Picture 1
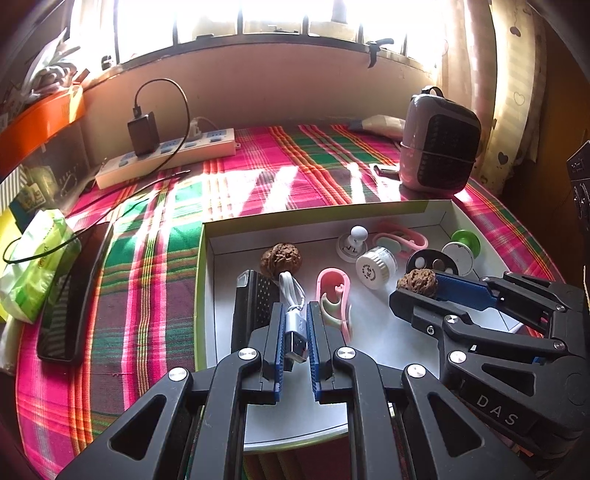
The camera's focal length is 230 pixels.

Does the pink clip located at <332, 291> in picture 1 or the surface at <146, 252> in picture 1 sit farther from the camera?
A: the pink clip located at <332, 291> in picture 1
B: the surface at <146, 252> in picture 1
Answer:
B
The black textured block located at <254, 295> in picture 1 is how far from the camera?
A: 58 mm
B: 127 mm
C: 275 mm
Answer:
B
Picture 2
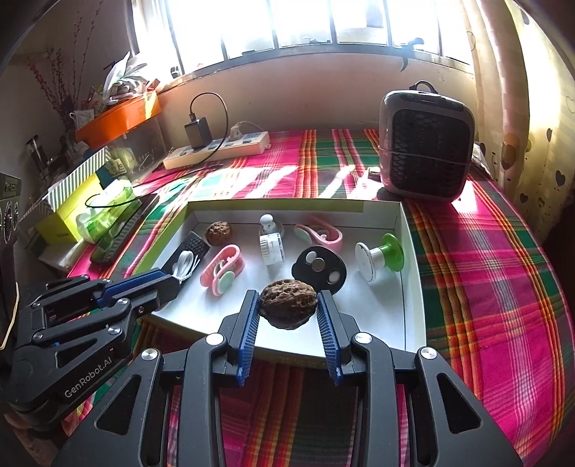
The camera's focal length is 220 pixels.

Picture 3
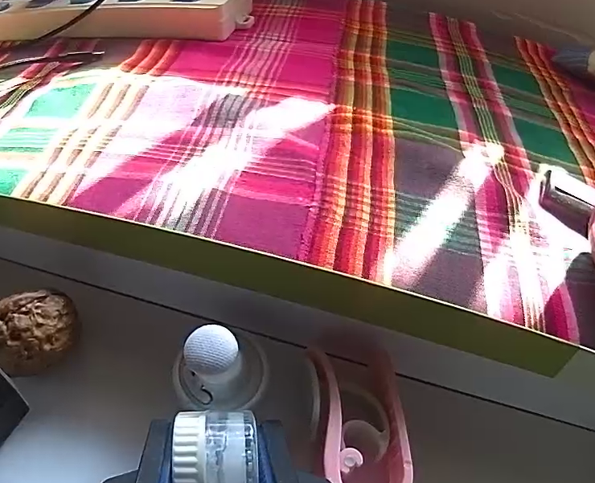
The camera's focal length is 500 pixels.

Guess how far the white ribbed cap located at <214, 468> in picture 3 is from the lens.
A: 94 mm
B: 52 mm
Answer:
A
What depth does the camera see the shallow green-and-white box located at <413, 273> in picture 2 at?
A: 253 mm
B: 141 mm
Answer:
B
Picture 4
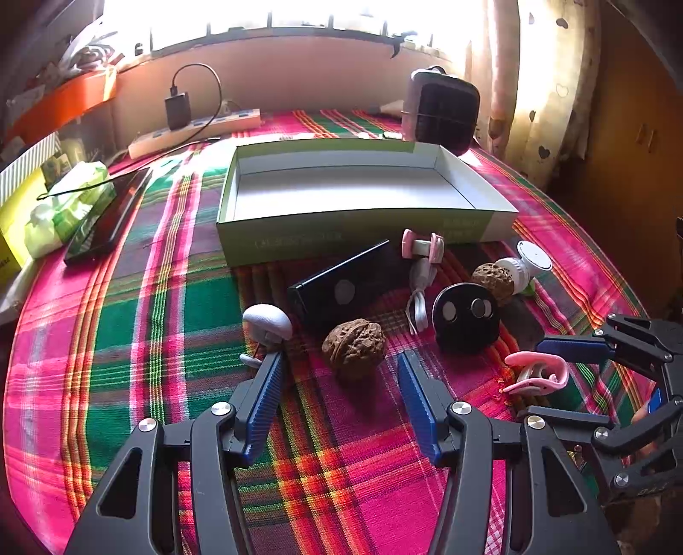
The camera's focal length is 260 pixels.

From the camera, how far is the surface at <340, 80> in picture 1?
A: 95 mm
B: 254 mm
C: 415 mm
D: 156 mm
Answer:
C
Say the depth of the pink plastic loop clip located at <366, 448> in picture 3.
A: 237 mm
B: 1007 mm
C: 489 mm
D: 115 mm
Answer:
D
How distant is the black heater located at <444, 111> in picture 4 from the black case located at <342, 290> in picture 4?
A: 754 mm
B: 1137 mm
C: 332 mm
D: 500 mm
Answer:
C
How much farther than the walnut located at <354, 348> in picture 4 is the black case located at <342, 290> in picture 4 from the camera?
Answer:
24 mm
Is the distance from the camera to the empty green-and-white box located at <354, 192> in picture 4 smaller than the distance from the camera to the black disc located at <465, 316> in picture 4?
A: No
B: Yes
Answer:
A
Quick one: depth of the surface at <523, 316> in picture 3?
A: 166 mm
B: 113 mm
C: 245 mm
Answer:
A
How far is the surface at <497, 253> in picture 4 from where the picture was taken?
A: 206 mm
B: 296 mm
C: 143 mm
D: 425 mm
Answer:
A
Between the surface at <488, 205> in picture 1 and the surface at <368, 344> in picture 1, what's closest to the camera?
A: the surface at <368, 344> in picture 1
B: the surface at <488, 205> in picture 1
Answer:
A
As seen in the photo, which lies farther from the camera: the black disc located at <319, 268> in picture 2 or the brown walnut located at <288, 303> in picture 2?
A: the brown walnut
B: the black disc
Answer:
B
